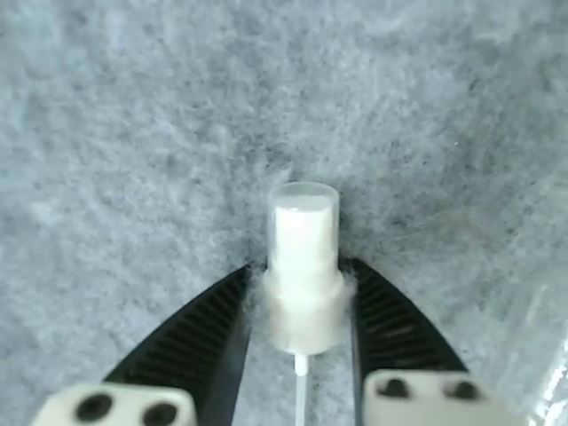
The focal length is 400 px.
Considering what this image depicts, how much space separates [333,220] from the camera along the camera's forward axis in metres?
0.097

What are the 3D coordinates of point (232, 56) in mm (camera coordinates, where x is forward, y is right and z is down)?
(88, -11, -34)

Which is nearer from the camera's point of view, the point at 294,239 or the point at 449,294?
the point at 294,239

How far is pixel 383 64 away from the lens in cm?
9.2

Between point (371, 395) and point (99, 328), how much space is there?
8.1 cm

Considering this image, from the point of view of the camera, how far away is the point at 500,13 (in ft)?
0.297

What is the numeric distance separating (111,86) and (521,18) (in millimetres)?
94

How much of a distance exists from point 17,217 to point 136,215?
28mm

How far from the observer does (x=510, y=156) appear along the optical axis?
4.23 inches

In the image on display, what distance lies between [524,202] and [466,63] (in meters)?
0.046

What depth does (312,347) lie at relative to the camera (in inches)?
4.23

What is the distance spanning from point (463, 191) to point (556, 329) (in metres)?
0.073

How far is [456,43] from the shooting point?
0.302ft

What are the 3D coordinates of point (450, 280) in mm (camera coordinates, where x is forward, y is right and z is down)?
(124, 51, 21)

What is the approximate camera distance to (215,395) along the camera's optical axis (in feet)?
0.274

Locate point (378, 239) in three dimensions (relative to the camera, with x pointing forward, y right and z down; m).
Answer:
(0.114, 0.027, 0.007)

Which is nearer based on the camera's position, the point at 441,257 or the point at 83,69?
the point at 83,69

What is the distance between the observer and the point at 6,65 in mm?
83

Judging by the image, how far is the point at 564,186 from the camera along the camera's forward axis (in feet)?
0.375

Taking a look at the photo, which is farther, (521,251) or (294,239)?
(521,251)

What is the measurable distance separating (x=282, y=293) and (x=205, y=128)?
1.77 inches
